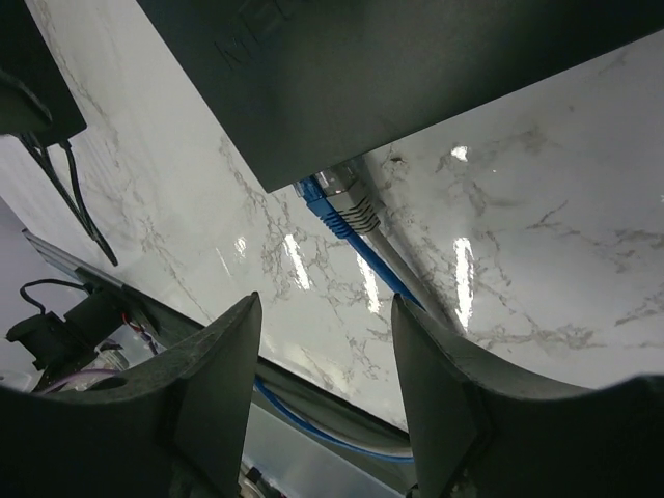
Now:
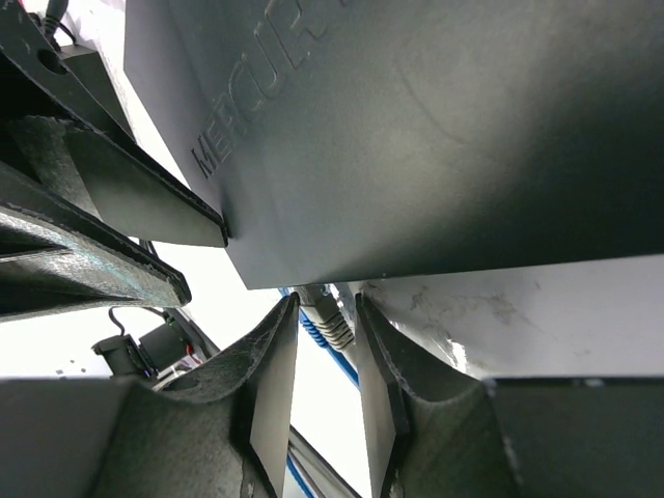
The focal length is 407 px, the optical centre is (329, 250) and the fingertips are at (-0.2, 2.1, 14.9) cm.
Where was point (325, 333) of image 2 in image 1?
[353, 219]
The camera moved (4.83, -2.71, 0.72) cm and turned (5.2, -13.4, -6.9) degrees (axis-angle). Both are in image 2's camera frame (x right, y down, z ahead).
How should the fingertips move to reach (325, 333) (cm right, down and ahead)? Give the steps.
Same point in image 1: (353, 219)
Lens distortion: small
With the camera's turn undone = (353, 219) rotated by (-5.2, 13.4, 6.9) degrees = (453, 265)
Disparity in x = 453 − 325 = 128 px
Pixels from centre = 453 − 329 = 124 px
Depth = (focal length × move right − pixels from centre × move ahead) / disparity = (407 × 4.83 − 124 × 0.72) / 128 = (1965.81 − 89.28) / 128 = 1876.53 / 128 = 14.7 cm
Right of the camera = (x − centre x) × depth / focal length = (325 − 329) × 14.7 / 407 = -0.1 cm
Down from the camera = (y − centre y) × depth / focal length = (333 − 250) × 14.7 / 407 = 3.0 cm
From the fingertips = (right, down, depth) − fingertips = (-0.1, 3.0, 14.7) − (-0.2, 2.1, 14.9) = (0.1, 0.9, -0.2) cm
Between the fingers? yes
